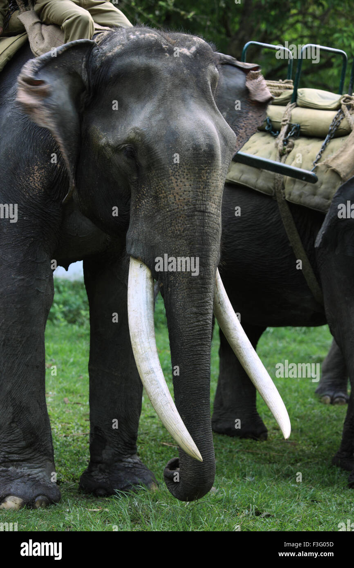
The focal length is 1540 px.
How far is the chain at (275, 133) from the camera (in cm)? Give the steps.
Edges: (264, 128), (299, 136)
Physical span ≈ 24.2 cm
Span in the image = √((299 − 264)² + (136 − 128)²) = 36 px
Distance from the camera = focal length × physical span / span in the image = 1540 × 24.2 / 36 = 1035.2 cm
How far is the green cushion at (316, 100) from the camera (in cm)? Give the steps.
Edges: (297, 96), (340, 102)
Physical span ≈ 30.8 cm
Span in the image = √((340 − 297)² + (102 − 96)²) = 43 px
Distance from the camera = focal length × physical span / span in the image = 1540 × 30.8 / 43 = 1103.1 cm
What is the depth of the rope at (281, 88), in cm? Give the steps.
Edges: (266, 86), (293, 84)
Physical span ≈ 20.1 cm
Span in the image = √((293 − 266)² + (86 − 84)²) = 27 px
Distance from the camera = focal length × physical span / span in the image = 1540 × 20.1 / 27 = 1146.4 cm
